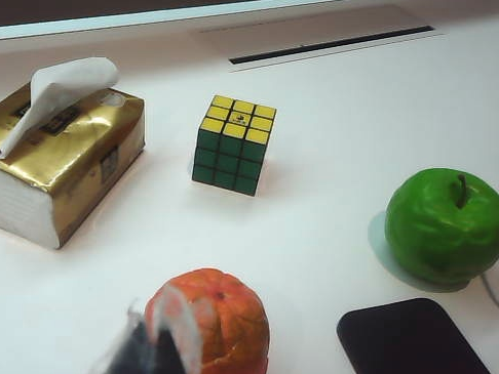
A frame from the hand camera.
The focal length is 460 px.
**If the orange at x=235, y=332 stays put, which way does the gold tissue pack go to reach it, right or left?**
right

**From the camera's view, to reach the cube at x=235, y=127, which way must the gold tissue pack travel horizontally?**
right

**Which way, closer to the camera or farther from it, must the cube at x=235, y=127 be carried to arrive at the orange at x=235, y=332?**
closer

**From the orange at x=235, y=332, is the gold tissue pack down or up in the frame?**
up

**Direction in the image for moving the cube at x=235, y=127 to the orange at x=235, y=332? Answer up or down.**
down

